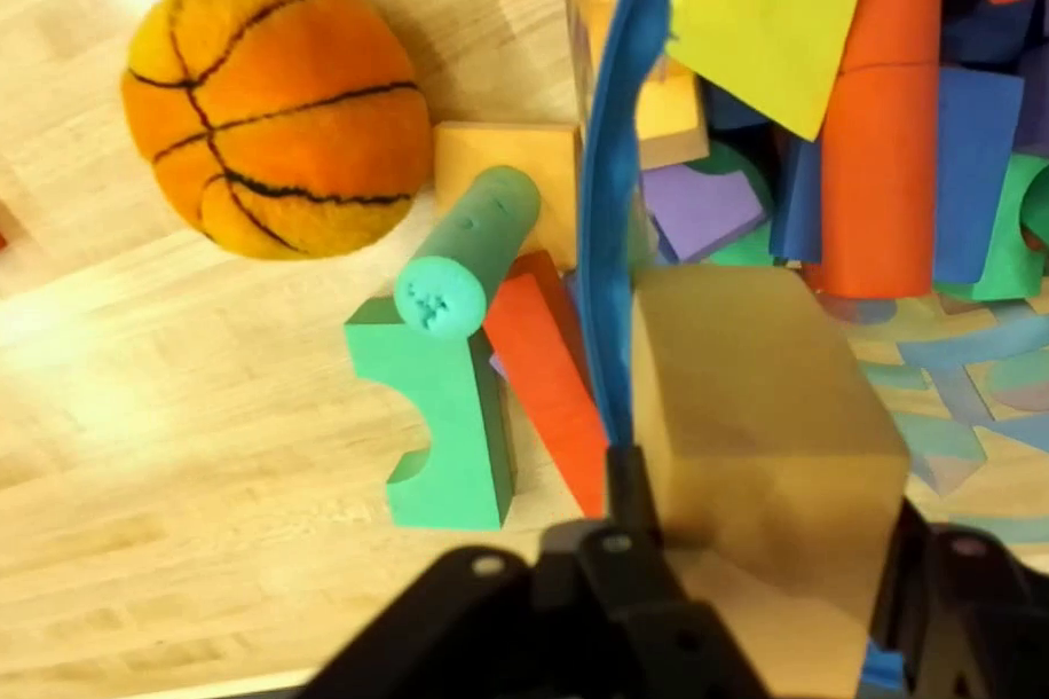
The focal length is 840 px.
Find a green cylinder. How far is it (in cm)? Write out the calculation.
Pixel: (464, 251)
Edge pixels: (431, 230), (508, 272)
Size in pixels = √((508 - 431)² + (272 - 230)²) = 88 px
Real size ≈ 3.6 cm
Distance = focal length × real size / size in pixels = 840 × 3.6 / 88 = 34.4 cm
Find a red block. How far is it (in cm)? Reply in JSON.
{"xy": [552, 385], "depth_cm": 43.7}
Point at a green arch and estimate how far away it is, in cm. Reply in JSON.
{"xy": [452, 431], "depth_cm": 51.0}
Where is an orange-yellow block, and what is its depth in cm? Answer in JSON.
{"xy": [774, 368], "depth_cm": 15.2}
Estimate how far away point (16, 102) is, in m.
0.485
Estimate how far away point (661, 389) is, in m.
0.147
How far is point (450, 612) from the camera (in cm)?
10.6
